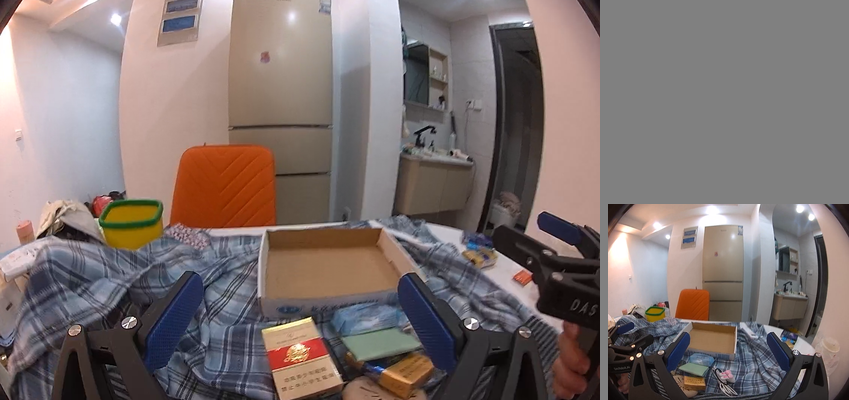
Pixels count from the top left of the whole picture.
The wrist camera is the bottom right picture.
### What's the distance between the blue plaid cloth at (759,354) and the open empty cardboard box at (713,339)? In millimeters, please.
208 millimeters

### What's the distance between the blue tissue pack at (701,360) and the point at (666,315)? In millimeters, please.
2497 millimeters

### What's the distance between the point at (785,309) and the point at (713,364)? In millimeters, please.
1449 millimeters

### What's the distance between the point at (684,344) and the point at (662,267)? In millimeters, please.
3732 millimeters

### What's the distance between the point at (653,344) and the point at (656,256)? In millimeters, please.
3424 millimeters

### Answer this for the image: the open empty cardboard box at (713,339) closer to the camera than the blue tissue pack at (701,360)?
nope

